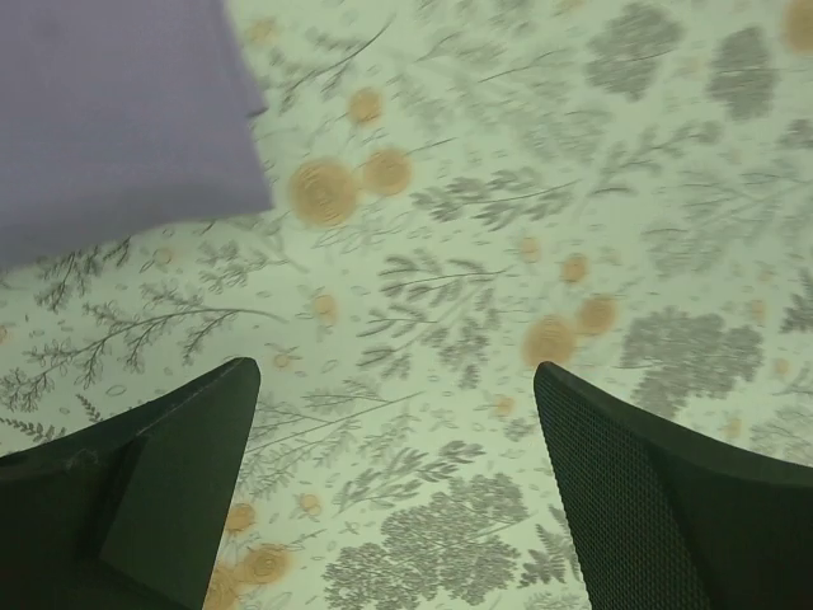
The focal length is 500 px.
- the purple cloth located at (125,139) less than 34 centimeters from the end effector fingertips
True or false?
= true
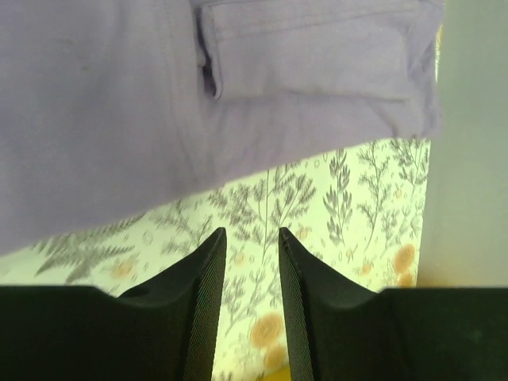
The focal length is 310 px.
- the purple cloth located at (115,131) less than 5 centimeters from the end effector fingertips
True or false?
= false
